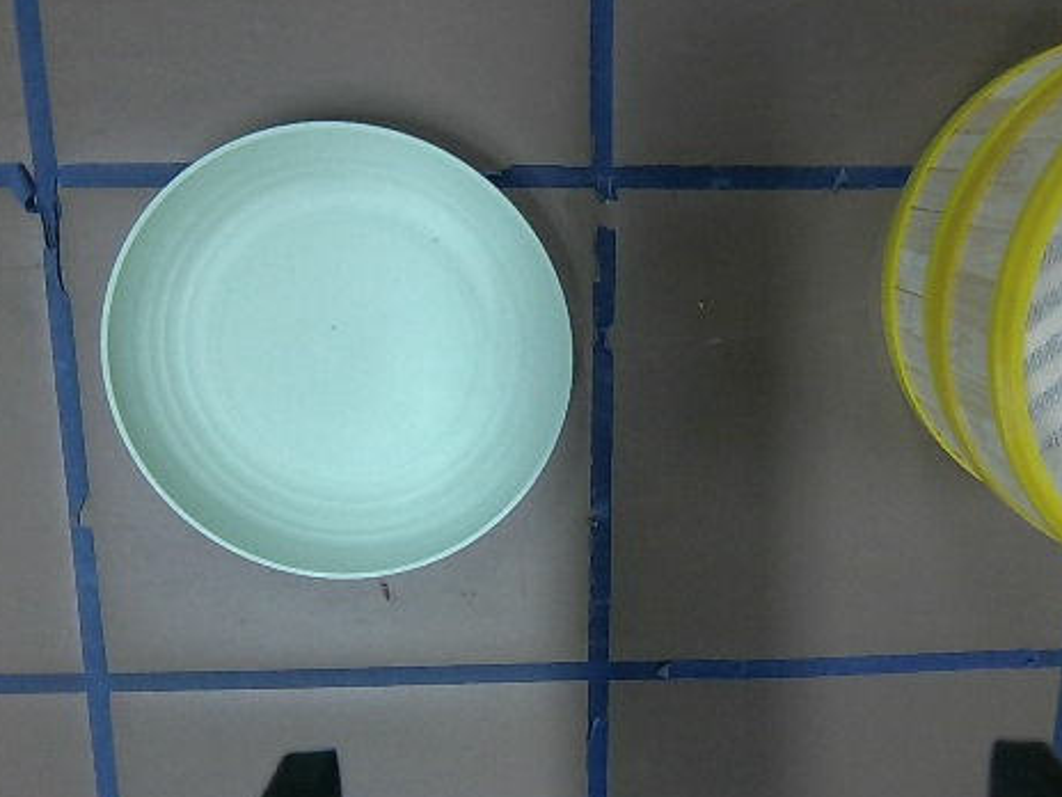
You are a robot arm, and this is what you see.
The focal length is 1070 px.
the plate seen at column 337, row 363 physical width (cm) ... 20.2
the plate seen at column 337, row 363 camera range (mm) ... 487
